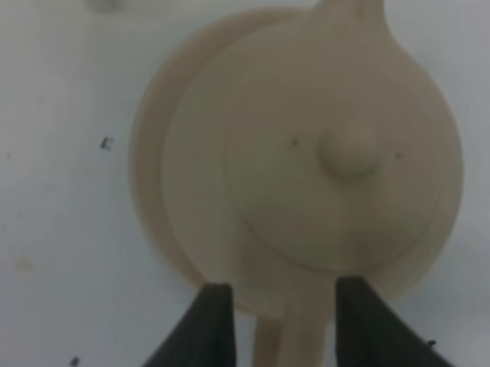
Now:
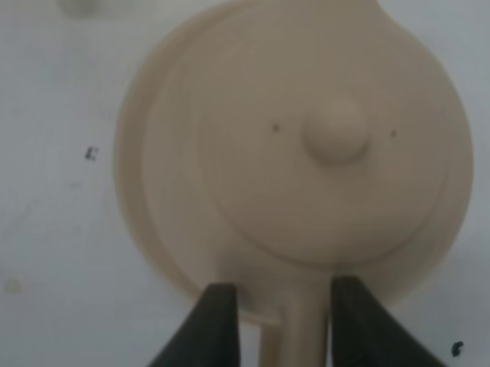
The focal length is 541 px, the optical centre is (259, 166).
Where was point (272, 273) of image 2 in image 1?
[279, 273]
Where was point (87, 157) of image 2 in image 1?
[102, 146]
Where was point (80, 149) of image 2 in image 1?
[96, 138]
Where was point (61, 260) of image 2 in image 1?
[71, 243]
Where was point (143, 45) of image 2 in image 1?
[163, 44]
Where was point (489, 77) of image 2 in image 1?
[485, 99]
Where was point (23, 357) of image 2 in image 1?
[30, 332]
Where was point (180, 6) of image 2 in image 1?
[200, 9]
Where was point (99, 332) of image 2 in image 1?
[103, 313]
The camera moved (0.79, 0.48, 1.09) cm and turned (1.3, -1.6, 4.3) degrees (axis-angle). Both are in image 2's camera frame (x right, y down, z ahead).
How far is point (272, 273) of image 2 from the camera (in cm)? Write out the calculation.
In image 1: (279, 273)
Lens distortion: small
Corrected for the turn = (279, 273) rotated by (-1.3, 1.6, -4.3) degrees = (303, 284)
Parallax in x = 303 - 272 = 31 px
Pixels from centre = 303 - 259 = 44 px
Depth = (focal length · move right - pixels from centre · move ahead) / parallax = (541 · 0.79 - 44 · 1.09) / 31 = (427.39 - 47.96) / 31 = 379.43 / 31 = 12.2 cm
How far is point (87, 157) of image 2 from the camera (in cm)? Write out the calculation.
In image 1: (102, 146)
Lens distortion: small
Corrected for the turn = (102, 146) rotated by (-1.3, 1.6, -4.3) degrees = (118, 170)
Parallax in x = 118 - 87 = 31 px
Pixels from centre = 118 - 259 = -141 px
Depth = (focal length · move right - pixels from centre · move ahead) / parallax = (541 · 0.79 - (-141) · 1.09) / 31 = (427.39 - (-153.69)) / 31 = 581.08 / 31 = 18.7 cm
